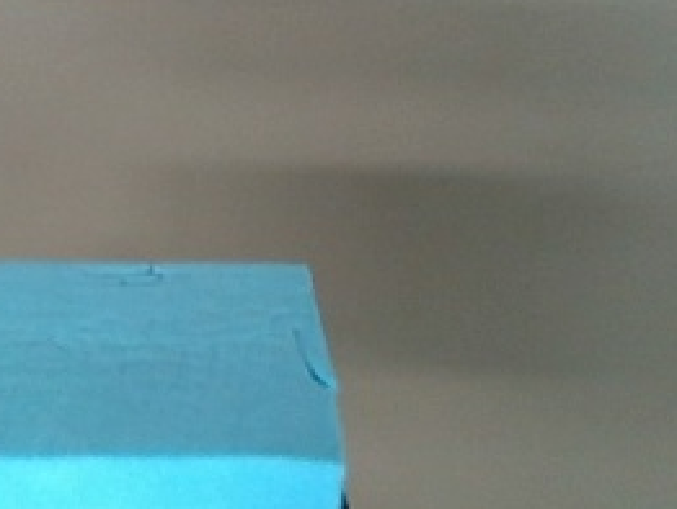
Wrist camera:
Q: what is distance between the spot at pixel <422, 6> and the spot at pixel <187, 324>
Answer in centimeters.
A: The spot at pixel <422, 6> and the spot at pixel <187, 324> are 20.3cm apart.
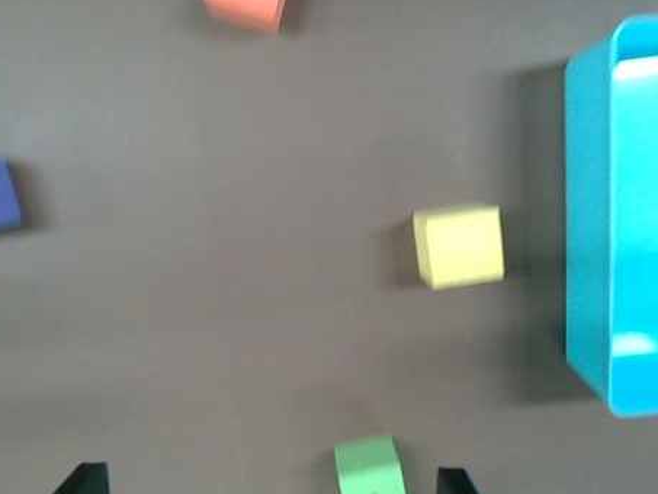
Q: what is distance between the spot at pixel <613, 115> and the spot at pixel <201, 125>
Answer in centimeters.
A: The spot at pixel <613, 115> and the spot at pixel <201, 125> are 35.2cm apart.
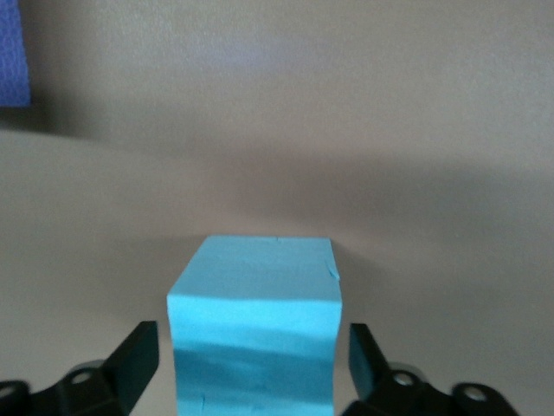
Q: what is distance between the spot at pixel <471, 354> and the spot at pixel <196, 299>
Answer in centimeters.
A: The spot at pixel <471, 354> and the spot at pixel <196, 299> are 16.0cm apart.
